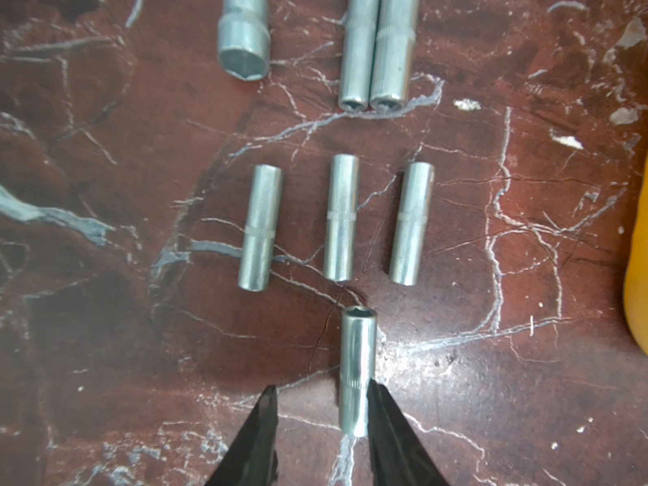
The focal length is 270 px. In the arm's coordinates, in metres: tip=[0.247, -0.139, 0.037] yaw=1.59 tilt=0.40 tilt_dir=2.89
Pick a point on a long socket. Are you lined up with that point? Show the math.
Long socket: pixel (266, 181)
Where the gripper would land: (317, 357)
Offset right in the image ≈ -0.020 m
Offset up in the image ≈ 0.070 m
Image right, in the arm's axes = (cos(yaw), sin(yaw)) = (cos(1.59), sin(1.59)) = (-0.019, 1.000)
Image up, in the arm's axes = (-sin(yaw), cos(yaw)) = (-1.000, -0.019)
Move = offset right × image right + offset up × image up = -0.020 × (-0.019, 1.000) + 0.070 × (-1.000, -0.019) = (-0.070, -0.021) m
Target = tip + move = (0.247, -0.139) + (-0.070, -0.021) = (0.177, -0.160) m
Distance to move = √((-0.070)² + (-0.021)²) = 0.073 m
Lined up (within 0.02 m)? 0.073 ≥ 0.02, so no
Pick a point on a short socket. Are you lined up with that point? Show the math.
Short socket: pixel (358, 318)
Where the gripper would land: (317, 357)
Offset right in the image ≈ 0.015 m
Offset up in the image ≈ 0.021 m
Image right, in the arm's axes = (cos(yaw), sin(yaw)) = (cos(1.59), sin(1.59)) = (-0.019, 1.000)
Image up, in the arm's axes = (-sin(yaw), cos(yaw)) = (-1.000, -0.019)
Move = offset right × image right + offset up × image up = 0.015 × (-0.019, 1.000) + 0.021 × (-1.000, -0.019) = (-0.021, 0.015) m
Target = tip + move = (0.247, -0.139) + (-0.021, 0.015) = (0.226, -0.124) m
Distance to move = √((-0.021)² + 0.015²) = 0.026 m
Lined up (within 0.02 m)? 0.026 ≥ 0.02, so no
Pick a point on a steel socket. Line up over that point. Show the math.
Steel socket: pixel (396, 37)
Where the gripper would land: (317, 357)
Offset right in the image ≈ 0.028 m
Offset up in the image ≈ 0.118 m
Image right, in the arm's axes = (cos(yaw), sin(yaw)) = (cos(1.59), sin(1.59)) = (-0.019, 1.000)
Image up, in the arm's axes = (-sin(yaw), cos(yaw)) = (-1.000, -0.019)
Move = offset right × image right + offset up × image up = 0.028 × (-0.019, 1.000) + 0.118 × (-1.000, -0.019) = (-0.119, 0.026) m
Target = tip + move = (0.247, -0.139) + (-0.119, 0.026) = (0.128, -0.113) m
Distance to move = √((-0.119)² + 0.026²) = 0.122 m
Already lined up (within 0.02 m)? 0.122 ≥ 0.02, so no
